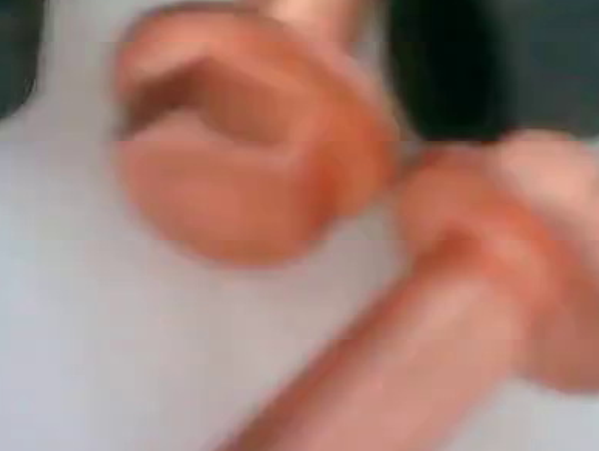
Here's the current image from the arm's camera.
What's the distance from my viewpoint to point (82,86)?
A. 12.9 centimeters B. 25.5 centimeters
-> A
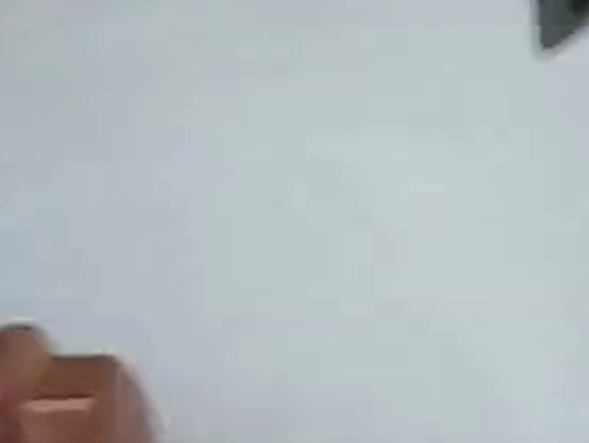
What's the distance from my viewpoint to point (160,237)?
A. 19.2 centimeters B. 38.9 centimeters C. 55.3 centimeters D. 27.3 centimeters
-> A
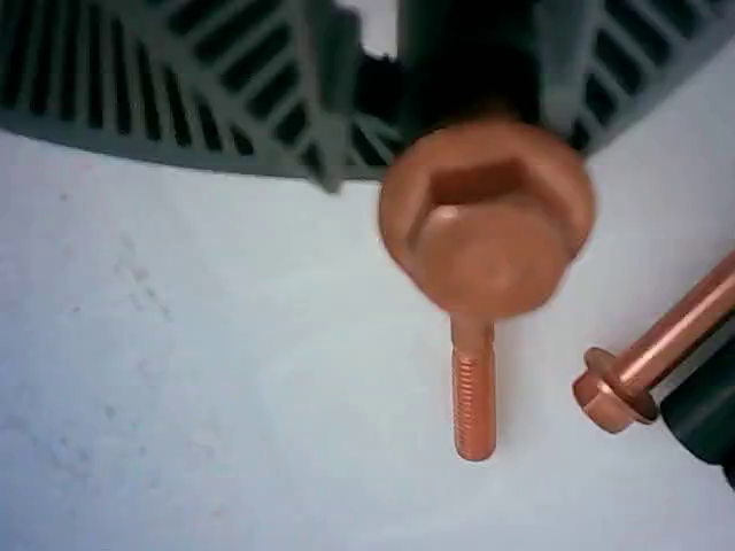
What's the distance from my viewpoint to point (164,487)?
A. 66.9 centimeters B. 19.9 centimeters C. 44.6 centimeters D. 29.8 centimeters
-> B
